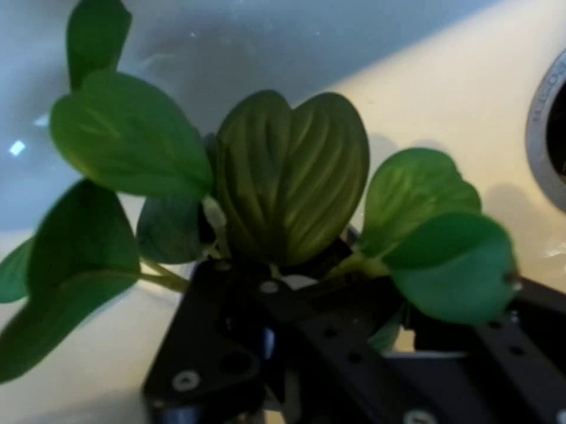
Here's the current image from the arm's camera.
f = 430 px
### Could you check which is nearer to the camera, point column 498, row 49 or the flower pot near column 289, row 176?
flower pot near column 289, row 176

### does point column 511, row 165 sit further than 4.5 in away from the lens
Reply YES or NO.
YES.

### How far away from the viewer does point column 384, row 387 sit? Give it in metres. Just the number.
0.075

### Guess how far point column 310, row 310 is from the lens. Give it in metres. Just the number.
0.109

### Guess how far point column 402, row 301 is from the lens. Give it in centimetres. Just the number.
11.4

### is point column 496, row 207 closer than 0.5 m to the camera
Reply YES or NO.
YES.

